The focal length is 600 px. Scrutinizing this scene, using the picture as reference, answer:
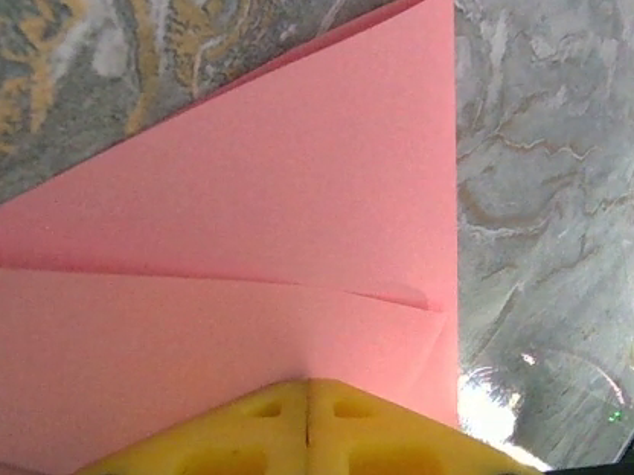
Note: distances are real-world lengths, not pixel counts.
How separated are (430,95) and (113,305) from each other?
0.06 meters

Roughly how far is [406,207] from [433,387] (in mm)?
48

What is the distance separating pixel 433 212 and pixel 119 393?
0.202 ft

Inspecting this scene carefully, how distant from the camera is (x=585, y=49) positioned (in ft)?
0.45

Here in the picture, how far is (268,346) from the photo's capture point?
84 millimetres

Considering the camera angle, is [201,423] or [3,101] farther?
[201,423]

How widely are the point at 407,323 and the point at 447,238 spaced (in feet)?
0.06

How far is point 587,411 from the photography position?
10.28 inches

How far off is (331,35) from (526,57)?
0.06m

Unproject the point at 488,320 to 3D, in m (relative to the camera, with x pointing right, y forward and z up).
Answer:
(0.041, 0.146, -0.019)

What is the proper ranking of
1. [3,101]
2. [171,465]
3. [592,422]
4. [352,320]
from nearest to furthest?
1. [3,101]
2. [171,465]
3. [352,320]
4. [592,422]

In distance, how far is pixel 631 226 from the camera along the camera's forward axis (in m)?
0.22

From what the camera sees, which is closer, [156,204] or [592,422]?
[156,204]

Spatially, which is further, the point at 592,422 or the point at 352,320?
the point at 592,422

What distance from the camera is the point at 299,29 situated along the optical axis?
7.0cm

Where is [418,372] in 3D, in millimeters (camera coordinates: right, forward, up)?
(20, 120, -26)

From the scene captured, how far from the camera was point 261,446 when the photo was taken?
7.2 cm

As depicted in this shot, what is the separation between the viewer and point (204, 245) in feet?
0.23

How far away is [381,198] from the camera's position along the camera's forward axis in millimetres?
93

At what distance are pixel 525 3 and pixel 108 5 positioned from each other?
0.276ft

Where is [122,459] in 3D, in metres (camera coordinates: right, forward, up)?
(-0.022, 0.069, -0.025)

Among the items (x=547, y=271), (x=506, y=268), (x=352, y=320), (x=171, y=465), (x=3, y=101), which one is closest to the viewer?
(x=3, y=101)

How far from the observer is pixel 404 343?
112mm
